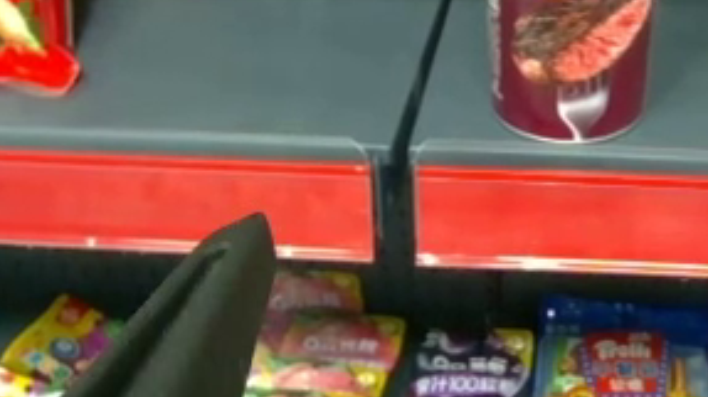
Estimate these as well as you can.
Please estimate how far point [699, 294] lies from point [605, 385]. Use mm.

151

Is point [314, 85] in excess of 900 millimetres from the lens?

nope

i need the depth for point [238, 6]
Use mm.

449

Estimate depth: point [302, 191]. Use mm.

331

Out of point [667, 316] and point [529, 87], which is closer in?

point [529, 87]

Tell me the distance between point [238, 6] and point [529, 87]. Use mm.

196

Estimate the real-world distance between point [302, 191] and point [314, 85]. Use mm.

63

